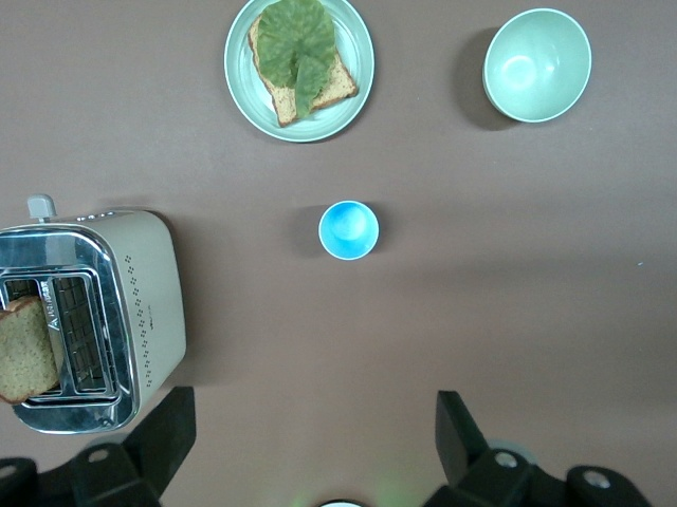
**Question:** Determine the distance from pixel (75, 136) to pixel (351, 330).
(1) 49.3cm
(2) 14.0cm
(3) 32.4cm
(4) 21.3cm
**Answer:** 1

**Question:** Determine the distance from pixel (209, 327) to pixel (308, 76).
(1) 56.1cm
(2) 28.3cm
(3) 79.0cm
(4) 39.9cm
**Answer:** 4

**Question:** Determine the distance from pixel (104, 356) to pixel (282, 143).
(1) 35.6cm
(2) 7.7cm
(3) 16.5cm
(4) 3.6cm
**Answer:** 1

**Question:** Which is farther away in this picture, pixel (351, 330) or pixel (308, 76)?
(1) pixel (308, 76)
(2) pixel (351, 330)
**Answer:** 2

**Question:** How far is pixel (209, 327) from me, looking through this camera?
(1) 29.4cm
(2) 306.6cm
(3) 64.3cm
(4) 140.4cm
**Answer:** 3

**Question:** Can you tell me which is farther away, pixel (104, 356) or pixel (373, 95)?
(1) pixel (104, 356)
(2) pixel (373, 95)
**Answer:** 2

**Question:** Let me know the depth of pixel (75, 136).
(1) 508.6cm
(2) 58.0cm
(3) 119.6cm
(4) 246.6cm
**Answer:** 2

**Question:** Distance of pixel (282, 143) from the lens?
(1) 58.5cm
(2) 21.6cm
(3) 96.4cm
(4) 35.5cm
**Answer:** 1

